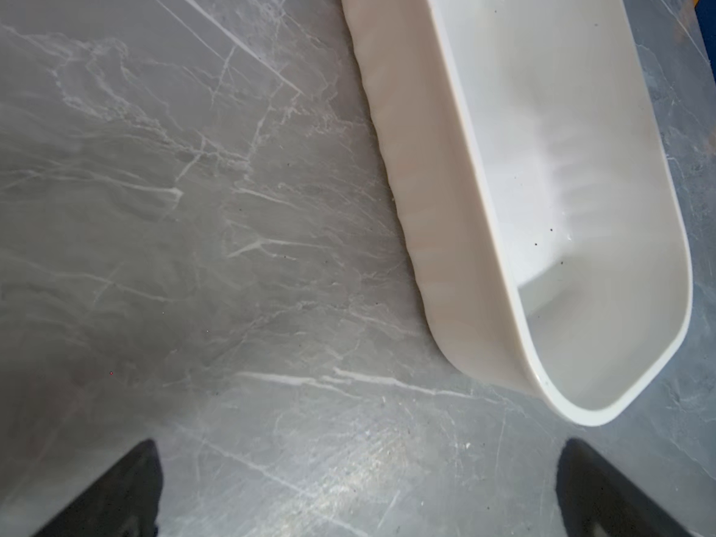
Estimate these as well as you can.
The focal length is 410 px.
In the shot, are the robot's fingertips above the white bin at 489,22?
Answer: No.
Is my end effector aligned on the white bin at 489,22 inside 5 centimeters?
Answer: No.
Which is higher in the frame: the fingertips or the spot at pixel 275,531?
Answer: The fingertips.
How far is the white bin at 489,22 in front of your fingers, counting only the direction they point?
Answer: About 231 millimeters.
